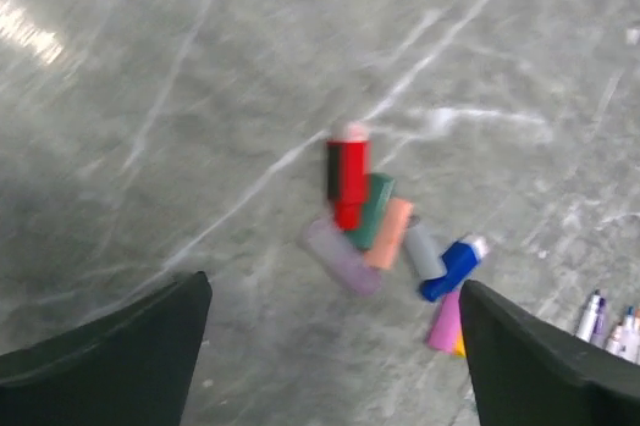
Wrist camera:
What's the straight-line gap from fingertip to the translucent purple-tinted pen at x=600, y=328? It's 28.2cm.
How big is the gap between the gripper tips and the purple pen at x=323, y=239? roughly 4.3cm
